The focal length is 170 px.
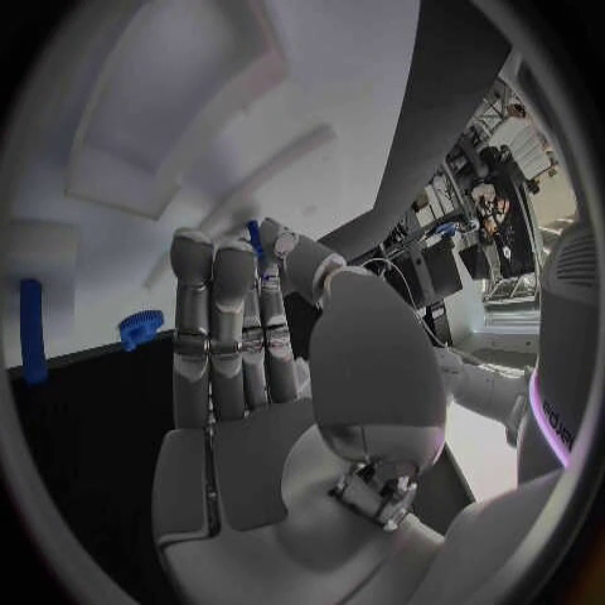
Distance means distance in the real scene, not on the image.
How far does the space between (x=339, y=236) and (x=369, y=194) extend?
0.115m

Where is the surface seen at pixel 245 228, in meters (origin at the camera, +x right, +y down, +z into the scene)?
(-0.040, -0.045, 0.122)

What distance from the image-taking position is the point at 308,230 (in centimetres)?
19.1

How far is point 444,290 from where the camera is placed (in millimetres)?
882

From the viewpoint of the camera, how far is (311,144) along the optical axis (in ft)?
0.262

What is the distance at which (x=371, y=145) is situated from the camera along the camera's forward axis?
0.098 meters

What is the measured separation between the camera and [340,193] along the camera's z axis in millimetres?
147

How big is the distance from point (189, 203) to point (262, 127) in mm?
52

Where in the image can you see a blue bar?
(30, 330)

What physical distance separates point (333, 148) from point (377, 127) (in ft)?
0.115

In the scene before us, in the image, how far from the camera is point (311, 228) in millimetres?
192

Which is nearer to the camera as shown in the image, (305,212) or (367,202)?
(305,212)

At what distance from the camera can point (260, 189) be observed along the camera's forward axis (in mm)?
92

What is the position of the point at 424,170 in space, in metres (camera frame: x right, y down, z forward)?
(0.164, -0.136, 0.159)

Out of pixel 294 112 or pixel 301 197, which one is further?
pixel 301 197

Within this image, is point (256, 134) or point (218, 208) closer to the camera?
point (256, 134)

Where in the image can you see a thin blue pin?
(257, 238)

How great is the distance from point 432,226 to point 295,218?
110.9 cm

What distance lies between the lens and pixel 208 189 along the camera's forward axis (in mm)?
78
